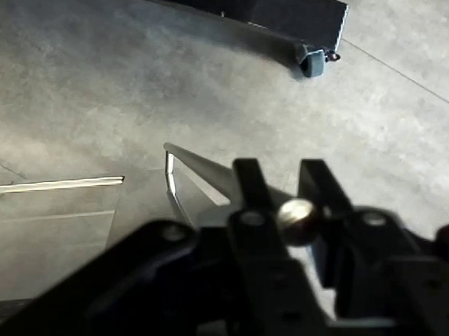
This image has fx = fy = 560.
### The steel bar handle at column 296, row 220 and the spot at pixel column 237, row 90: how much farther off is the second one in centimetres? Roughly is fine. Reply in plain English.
That's about 77 centimetres.

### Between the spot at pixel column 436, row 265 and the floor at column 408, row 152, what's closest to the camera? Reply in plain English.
The spot at pixel column 436, row 265, it seems.

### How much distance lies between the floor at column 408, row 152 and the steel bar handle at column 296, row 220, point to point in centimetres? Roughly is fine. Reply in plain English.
Around 87 centimetres.

